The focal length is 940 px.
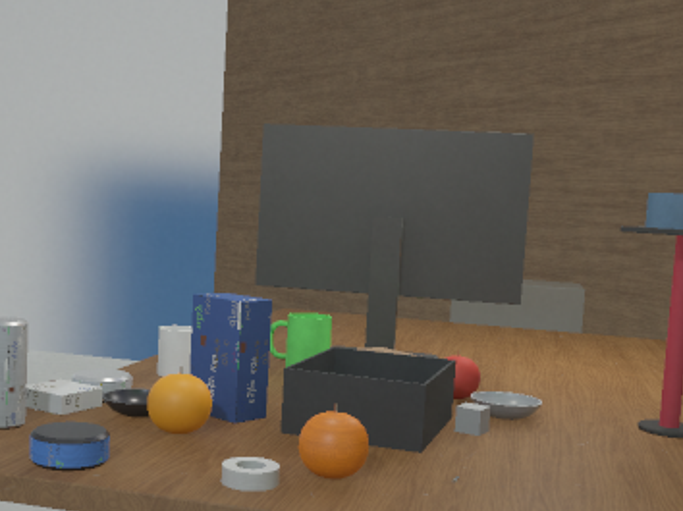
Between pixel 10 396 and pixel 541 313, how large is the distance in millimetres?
1954

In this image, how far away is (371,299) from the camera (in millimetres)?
1802

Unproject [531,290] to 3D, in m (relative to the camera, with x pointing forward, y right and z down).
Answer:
(2.811, 0.560, 0.104)

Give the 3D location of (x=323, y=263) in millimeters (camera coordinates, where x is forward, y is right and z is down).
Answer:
(1840, -36, 15)

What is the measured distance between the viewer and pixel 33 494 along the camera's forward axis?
946 millimetres

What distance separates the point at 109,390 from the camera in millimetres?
1308

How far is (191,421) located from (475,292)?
0.800 m

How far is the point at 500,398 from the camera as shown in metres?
1.446

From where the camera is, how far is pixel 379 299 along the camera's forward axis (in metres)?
1.800

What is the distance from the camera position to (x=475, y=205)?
1.791 m

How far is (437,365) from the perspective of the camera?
136.4 cm

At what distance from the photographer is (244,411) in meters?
1.251

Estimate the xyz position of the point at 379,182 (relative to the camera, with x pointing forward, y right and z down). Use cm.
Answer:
(181.7, 7.2, -14.0)

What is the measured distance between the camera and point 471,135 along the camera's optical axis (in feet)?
5.861

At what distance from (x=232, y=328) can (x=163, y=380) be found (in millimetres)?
131
